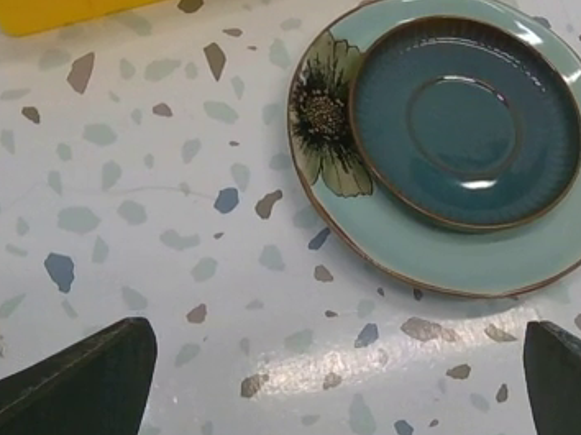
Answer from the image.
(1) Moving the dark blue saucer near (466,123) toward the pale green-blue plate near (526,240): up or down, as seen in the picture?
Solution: down
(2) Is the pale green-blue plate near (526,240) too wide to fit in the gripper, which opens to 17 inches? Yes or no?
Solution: no
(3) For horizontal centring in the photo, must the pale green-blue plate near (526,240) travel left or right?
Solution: left
